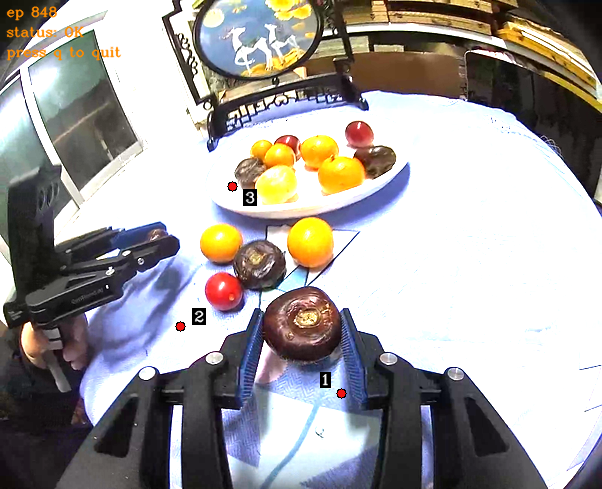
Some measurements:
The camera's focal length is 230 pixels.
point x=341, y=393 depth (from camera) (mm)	114
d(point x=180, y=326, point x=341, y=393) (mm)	136
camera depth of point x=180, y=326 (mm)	168
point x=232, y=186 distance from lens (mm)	288
